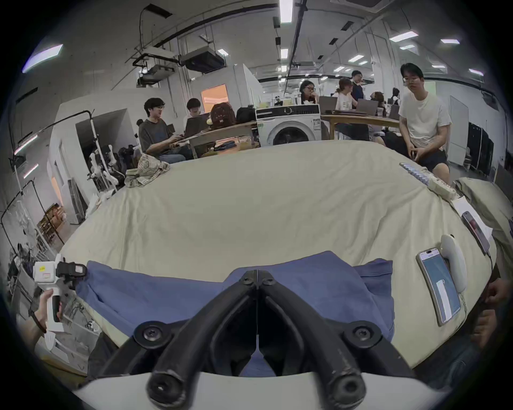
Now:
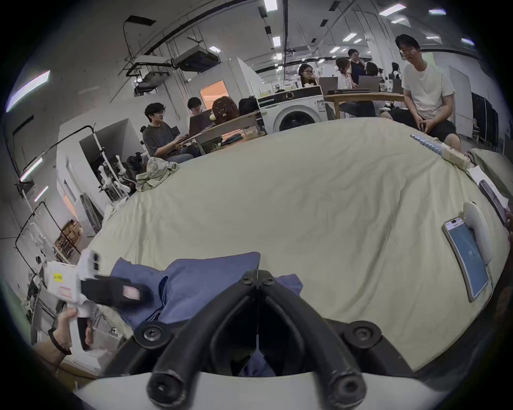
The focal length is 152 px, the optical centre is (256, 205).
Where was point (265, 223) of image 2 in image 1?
[249, 239]
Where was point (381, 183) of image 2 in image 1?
[363, 210]
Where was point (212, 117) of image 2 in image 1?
[209, 121]
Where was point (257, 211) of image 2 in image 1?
[243, 226]
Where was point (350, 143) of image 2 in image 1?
[339, 167]
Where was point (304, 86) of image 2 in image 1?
[303, 103]
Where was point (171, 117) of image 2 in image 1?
[169, 114]
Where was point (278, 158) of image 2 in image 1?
[268, 174]
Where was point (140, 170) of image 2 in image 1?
[130, 163]
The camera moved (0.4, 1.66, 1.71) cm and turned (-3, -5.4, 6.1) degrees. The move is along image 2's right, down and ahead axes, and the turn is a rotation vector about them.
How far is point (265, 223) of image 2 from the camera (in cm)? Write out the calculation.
In image 1: (249, 239)
Lens distortion: small
Corrected for the turn = (249, 239) rotated by (3, 5.4, -6.1) degrees = (267, 231)
Shift in y = 231 − 223 = 8 px, too small to triangulate
Depth by eye ≈ 28.2 cm
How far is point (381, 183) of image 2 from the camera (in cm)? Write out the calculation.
In image 1: (363, 210)
Lens distortion: too large to triangulate
Depth by eye ≈ 25.3 cm
